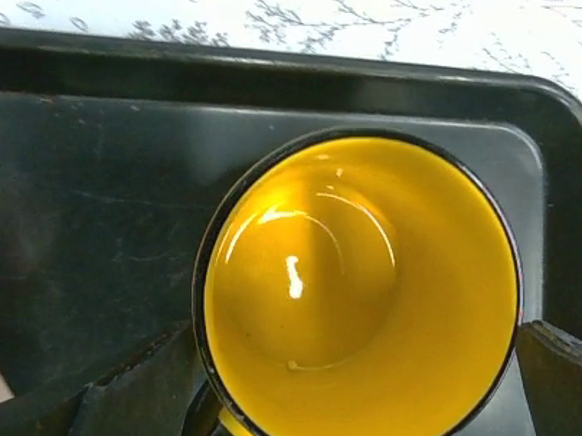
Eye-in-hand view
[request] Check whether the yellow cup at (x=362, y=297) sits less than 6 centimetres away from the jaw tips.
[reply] Yes
